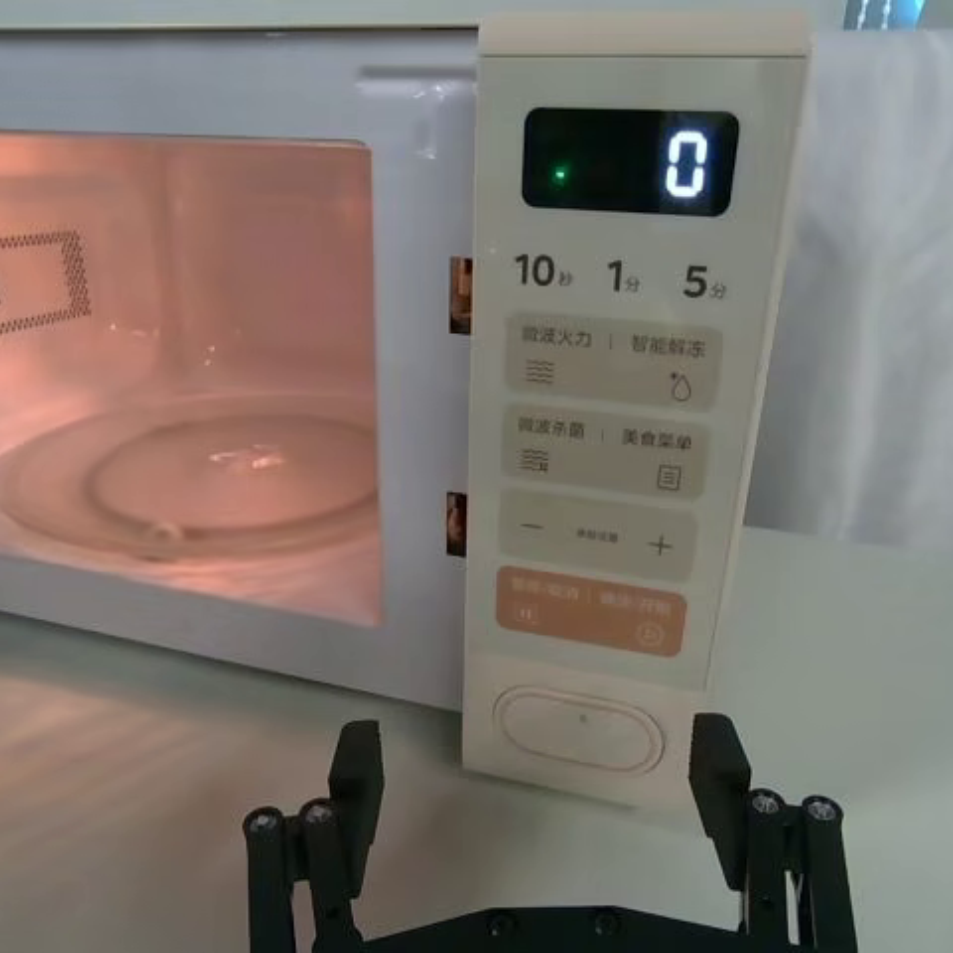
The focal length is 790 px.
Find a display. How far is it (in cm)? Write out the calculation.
Position in the image: (630, 163)
Endpoints: (524, 154), (736, 165)
Size in pixels = √((736 − 524)² + (165 − 154)²) = 212 px
True size ≈ 5.3 cm
Depth = focal length × true size / size in pixels = 790 × 5.3 / 212 = 19.8 cm
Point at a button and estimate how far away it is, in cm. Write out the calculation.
Position in the image: (576, 729)
Endpoints: (495, 713), (664, 747)
Size in pixels = √((664 − 495)² + (747 − 713)²) = 172 px
True size ≈ 5.7 cm
Depth = focal length × true size / size in pixels = 790 × 5.7 / 172 = 26.2 cm
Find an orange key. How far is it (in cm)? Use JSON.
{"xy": [590, 614], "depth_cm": 24.4}
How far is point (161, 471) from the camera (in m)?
0.428
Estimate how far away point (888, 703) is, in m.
0.352
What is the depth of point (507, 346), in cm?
22.1
